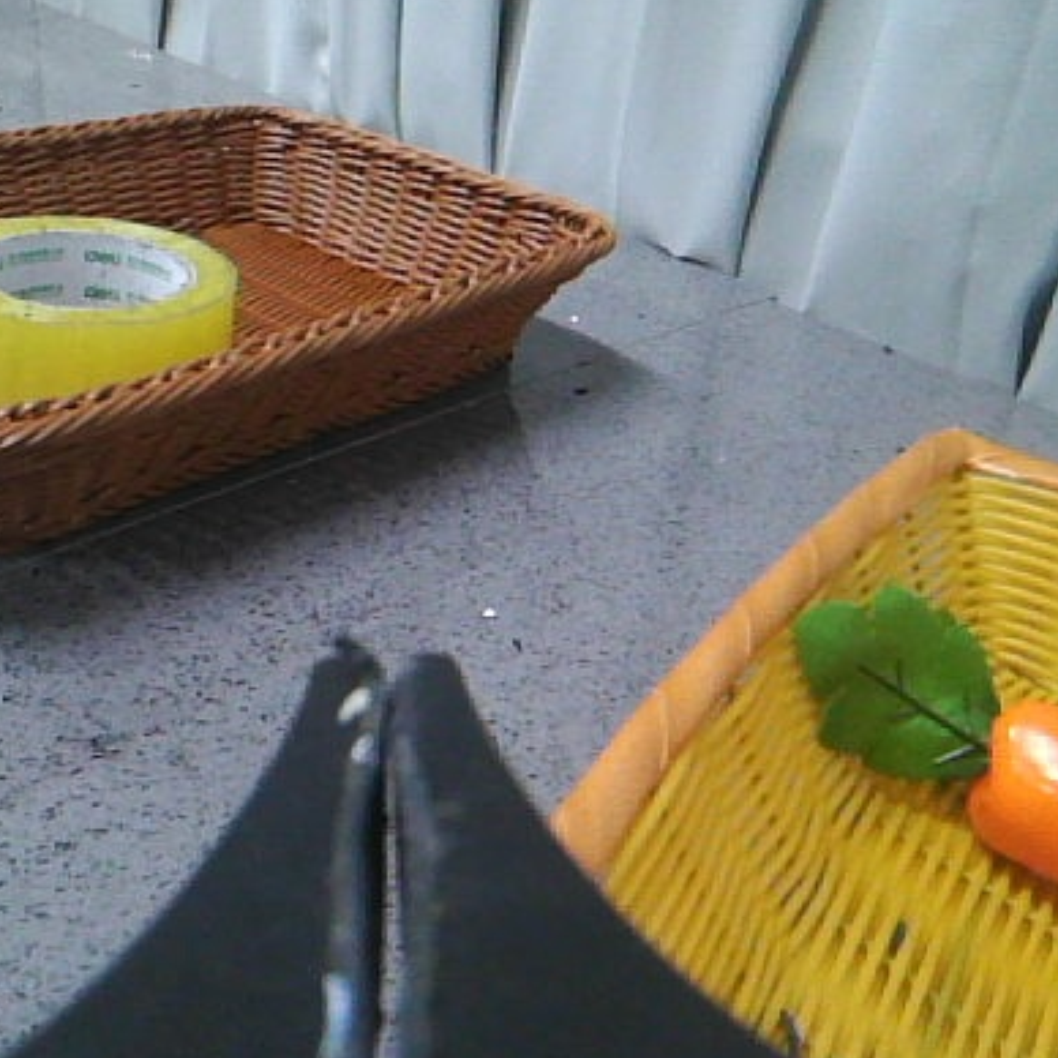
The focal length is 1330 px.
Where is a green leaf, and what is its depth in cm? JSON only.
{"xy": [901, 683], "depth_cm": 34.7}
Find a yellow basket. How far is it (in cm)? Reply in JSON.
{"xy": [732, 688], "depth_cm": 30.6}
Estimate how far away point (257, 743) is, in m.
0.36
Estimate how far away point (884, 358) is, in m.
0.66
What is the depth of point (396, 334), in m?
0.46
